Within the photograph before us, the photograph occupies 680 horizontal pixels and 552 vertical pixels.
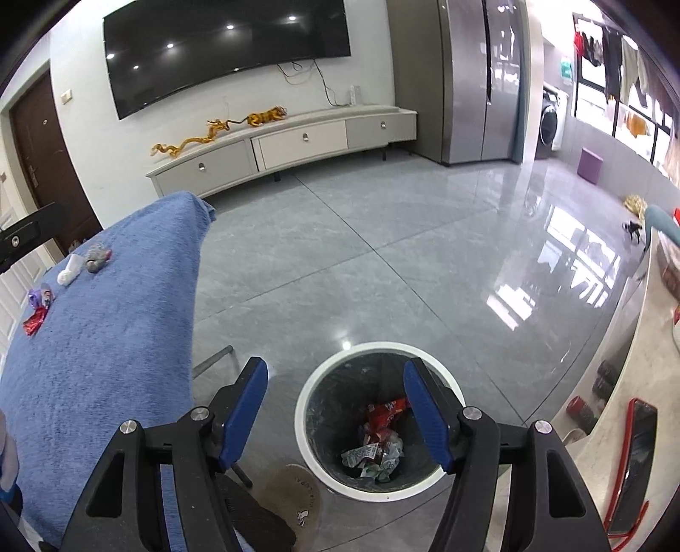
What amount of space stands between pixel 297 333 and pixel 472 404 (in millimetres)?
516

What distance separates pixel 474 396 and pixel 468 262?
0.519 meters

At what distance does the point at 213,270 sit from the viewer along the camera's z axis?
0.984 m

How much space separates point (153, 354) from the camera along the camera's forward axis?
0.623 feet

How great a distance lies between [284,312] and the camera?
2.620ft

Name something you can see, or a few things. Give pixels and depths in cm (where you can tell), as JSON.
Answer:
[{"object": "white-rimmed bin", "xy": [306, 424], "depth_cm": 32.8}, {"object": "slipper", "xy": [293, 497], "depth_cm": 39.5}, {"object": "red-cased phone", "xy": [633, 459]}, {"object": "white counter", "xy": [607, 437]}, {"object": "grey tiled floor", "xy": [383, 254], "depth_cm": 94.5}]

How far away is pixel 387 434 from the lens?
1.410 feet

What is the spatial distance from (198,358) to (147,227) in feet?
1.541

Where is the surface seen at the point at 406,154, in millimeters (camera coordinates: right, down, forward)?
(547, -1093, 1754)

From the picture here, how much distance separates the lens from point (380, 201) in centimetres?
123.1

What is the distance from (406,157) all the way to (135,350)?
1977 millimetres

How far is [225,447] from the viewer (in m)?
0.064

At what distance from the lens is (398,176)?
1.451 metres

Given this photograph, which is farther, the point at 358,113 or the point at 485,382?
the point at 358,113

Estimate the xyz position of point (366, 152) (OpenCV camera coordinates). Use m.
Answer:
(0.239, -1.126, 1.820)

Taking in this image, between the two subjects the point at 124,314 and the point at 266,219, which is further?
the point at 266,219

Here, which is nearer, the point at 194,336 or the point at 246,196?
the point at 194,336

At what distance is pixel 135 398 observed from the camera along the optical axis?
0.511 feet
